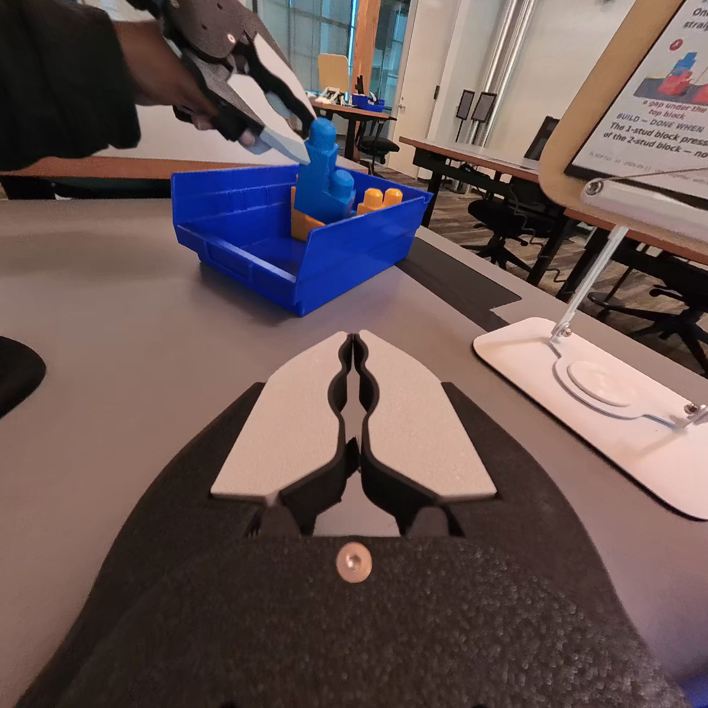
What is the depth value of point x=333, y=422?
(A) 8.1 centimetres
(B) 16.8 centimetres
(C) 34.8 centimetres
(A) 8.1 centimetres
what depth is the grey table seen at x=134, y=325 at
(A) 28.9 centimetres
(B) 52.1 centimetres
(A) 28.9 centimetres
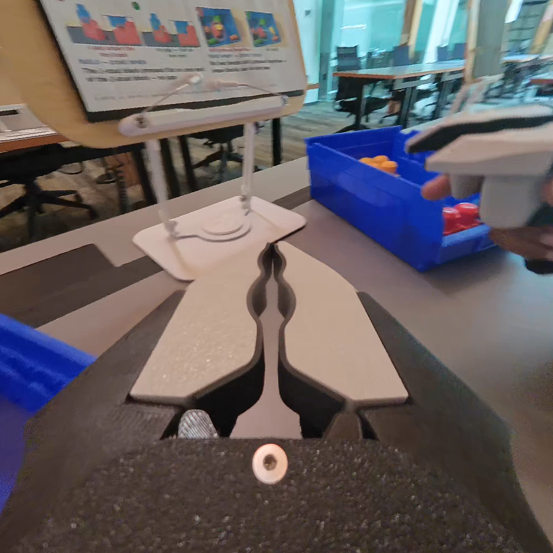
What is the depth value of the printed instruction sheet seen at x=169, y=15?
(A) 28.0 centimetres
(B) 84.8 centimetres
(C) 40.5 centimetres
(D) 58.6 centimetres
(A) 28.0 centimetres
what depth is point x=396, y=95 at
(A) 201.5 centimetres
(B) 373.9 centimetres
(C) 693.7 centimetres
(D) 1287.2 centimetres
(B) 373.9 centimetres
